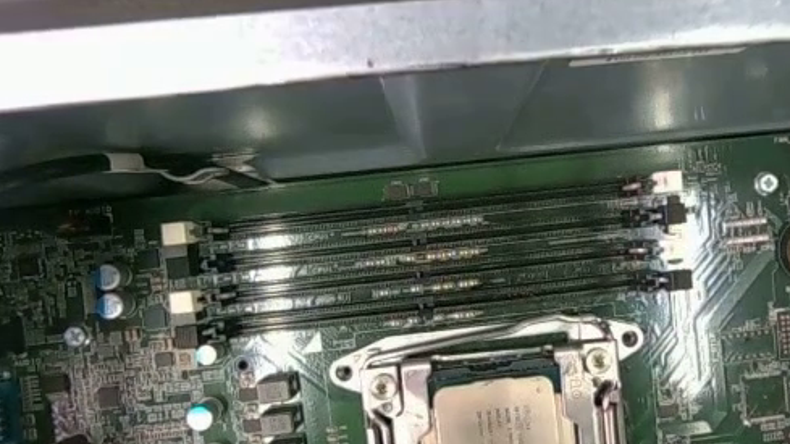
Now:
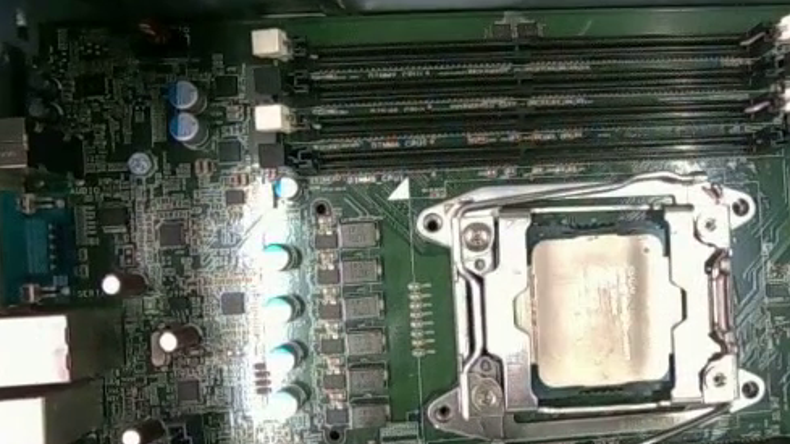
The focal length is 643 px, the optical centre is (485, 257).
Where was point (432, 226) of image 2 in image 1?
[343, 376]
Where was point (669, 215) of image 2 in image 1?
[559, 355]
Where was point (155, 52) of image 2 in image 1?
[81, 234]
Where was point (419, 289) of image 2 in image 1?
[336, 432]
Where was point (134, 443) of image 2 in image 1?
out of view
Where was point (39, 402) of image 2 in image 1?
out of view
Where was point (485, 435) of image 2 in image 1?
out of view
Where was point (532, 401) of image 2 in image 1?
out of view
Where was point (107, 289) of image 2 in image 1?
out of view
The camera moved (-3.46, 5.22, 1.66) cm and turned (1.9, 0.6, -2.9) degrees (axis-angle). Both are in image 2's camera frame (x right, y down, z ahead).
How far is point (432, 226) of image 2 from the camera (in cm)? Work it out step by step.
Match in image 1: (343, 376)
Lens distortion: small
Without the rotation = (343, 376) rotated by (-1.9, -0.6, 2.9) degrees = (329, 391)
Disparity in y = 391 - 226 = 165 px
Pixels from centre = 391 - 257 = 134 px
Depth = (focal length × move down - pixels from centre × move ahead) / disparity = (643 × 5.22 - 134 × 1.66) / 165 = (3356.46 - 222.44) / 165 = 3134.02 / 165 = 19.0 cm
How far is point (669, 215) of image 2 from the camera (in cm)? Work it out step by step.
Match in image 1: (559, 355)
Lens distortion: small
Without the rotation = (559, 355) rotated by (-1.9, -0.6, 2.9) degrees = (547, 380)
Disparity in y = 380 - 215 = 165 px
Pixels from centre = 380 - 257 = 123 px
Depth = (focal length × move down - pixels from centre × move ahead) / disparity = (643 × 5.22 - 123 × 1.66) / 165 = (3356.46 - 204.18) / 165 = 3152.28 / 165 = 19.1 cm
